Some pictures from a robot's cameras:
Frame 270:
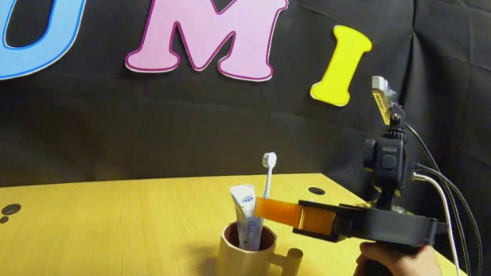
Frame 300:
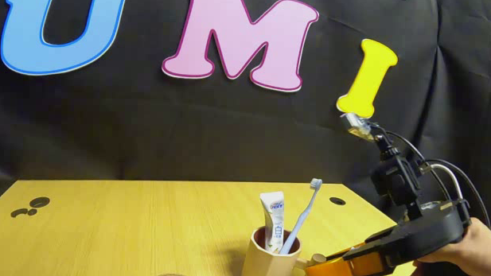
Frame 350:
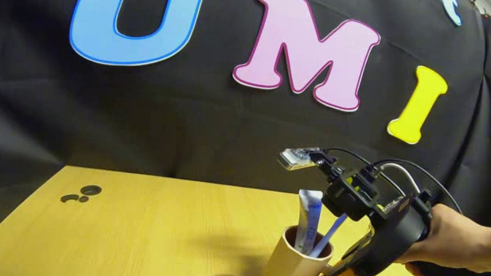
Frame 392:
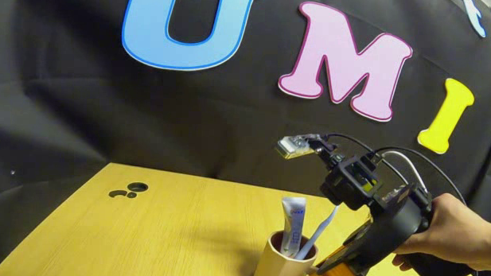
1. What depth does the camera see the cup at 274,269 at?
about 30cm
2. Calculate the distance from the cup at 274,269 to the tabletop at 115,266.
about 25cm
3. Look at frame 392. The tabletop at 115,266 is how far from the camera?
about 31cm
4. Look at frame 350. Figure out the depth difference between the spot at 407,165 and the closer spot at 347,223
about 14cm
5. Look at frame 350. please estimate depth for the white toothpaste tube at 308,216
about 27cm
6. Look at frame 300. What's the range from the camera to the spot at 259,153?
about 73cm
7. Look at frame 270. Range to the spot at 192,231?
about 45cm
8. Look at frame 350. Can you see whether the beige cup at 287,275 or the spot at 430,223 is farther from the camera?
the beige cup at 287,275
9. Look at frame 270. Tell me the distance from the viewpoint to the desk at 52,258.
about 29cm
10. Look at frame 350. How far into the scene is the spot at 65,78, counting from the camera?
about 49cm
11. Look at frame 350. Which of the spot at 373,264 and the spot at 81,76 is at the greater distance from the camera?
the spot at 81,76
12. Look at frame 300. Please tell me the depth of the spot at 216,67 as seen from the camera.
about 60cm
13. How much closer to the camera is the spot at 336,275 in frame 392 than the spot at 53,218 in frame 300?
17cm
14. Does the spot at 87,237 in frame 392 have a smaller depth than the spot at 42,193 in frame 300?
yes
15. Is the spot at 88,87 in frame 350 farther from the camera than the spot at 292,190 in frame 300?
no
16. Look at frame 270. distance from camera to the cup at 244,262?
about 29cm
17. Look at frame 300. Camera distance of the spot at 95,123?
about 55cm
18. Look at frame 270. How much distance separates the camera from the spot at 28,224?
about 35cm
